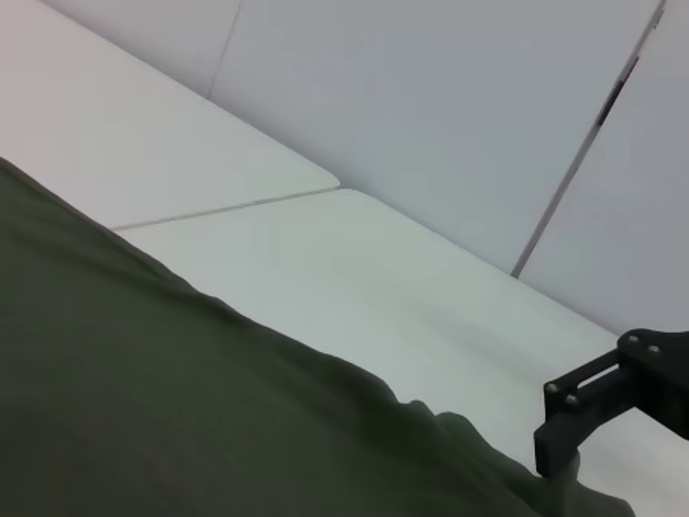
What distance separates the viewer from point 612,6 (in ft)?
2.65

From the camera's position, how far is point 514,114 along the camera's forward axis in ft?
2.83

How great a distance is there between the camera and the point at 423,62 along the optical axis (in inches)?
35.02

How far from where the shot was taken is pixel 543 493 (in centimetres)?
50.1

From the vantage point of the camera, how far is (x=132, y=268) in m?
0.56

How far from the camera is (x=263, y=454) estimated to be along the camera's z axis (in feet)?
1.47

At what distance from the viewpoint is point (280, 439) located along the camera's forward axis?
1.524 feet

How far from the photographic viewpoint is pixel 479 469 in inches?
18.62

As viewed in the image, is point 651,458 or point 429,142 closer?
point 651,458

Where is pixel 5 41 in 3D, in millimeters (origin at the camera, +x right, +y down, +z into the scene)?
(-319, -203, 877)

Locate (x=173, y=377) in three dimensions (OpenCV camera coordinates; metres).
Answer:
(-0.089, 0.062, 0.475)

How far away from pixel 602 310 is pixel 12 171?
1.752ft

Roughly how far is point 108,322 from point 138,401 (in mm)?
70

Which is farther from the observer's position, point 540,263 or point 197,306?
point 540,263

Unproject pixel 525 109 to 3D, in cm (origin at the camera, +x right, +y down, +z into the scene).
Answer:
(16.5, -13.6, 85.6)

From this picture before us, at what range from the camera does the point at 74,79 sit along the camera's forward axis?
861mm

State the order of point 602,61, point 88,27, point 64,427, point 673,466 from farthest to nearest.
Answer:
point 88,27
point 602,61
point 673,466
point 64,427

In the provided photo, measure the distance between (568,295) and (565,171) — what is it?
0.12 m

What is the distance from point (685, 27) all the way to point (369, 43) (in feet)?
0.94

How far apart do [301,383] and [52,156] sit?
28.6 centimetres

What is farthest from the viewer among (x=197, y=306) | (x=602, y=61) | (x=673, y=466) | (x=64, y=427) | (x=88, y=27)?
(x=88, y=27)

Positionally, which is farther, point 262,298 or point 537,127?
point 537,127

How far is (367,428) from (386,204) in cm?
45.1
